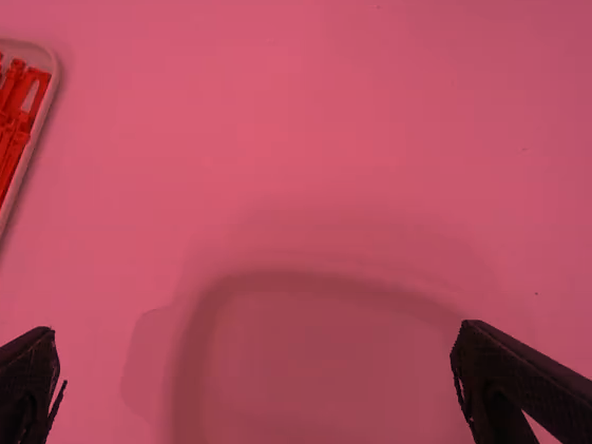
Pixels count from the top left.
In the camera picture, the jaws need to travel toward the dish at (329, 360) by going down.
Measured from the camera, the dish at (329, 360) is 26.7 cm away.
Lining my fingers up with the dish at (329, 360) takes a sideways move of 4.7 cm right.
